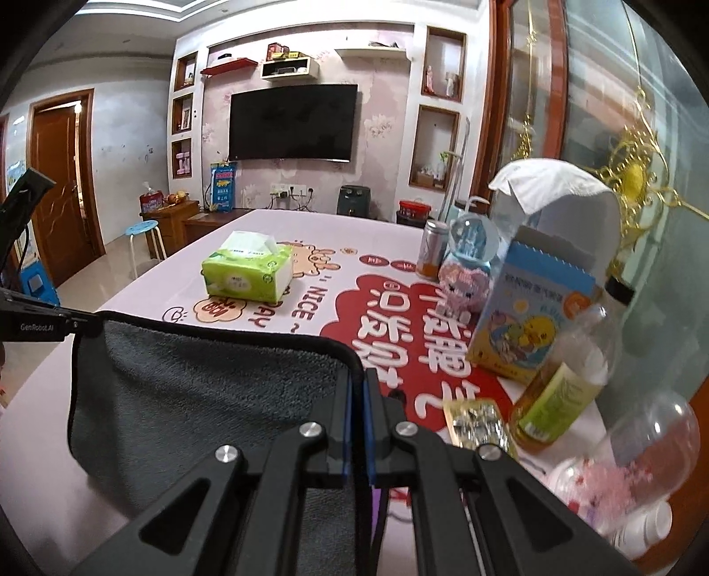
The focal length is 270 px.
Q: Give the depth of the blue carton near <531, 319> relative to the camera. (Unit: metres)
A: 0.28
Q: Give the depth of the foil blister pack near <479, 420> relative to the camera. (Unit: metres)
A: 0.26
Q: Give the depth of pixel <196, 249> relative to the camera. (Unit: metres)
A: 0.58
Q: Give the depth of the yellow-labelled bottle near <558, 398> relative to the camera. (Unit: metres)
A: 0.19
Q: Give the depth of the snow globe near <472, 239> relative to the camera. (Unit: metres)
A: 0.46
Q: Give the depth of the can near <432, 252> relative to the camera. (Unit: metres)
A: 0.52
